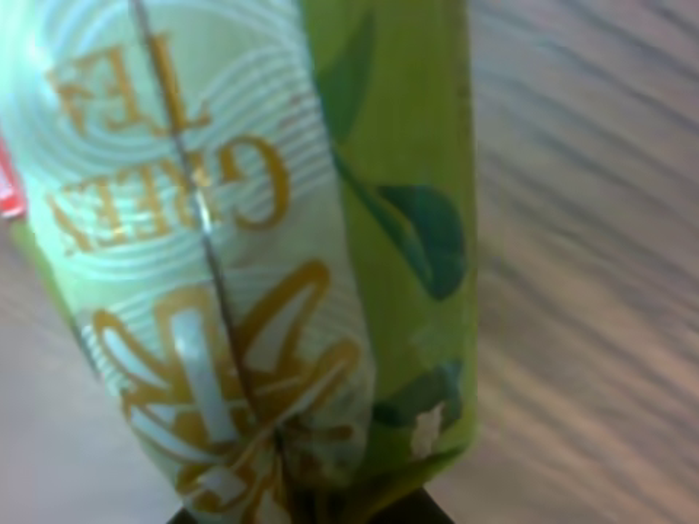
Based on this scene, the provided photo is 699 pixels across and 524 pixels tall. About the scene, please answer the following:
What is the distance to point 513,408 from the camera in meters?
0.13

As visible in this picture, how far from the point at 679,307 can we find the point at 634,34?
62 millimetres

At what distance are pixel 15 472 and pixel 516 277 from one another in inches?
6.27

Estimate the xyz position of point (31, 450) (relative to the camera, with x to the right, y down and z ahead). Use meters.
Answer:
(-0.098, 0.058, 0.136)

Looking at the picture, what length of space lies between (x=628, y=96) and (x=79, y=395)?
0.15 meters

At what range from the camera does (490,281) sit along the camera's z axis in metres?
0.11

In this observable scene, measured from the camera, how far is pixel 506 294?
11.5cm

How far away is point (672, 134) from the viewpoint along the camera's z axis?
10.3 centimetres

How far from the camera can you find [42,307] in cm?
12.0

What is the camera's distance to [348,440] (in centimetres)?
6.9

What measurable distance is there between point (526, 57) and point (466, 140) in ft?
0.07

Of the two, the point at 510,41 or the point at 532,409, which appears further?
the point at 532,409

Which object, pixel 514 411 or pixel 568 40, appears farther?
pixel 514 411

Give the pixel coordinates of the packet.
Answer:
(242, 249)

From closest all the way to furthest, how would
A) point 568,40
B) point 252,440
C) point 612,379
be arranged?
1. point 252,440
2. point 568,40
3. point 612,379

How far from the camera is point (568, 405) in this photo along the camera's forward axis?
0.410 ft

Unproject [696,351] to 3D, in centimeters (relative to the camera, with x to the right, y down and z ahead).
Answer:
(8.2, 2.1, 11.9)

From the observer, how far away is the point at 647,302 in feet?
0.38
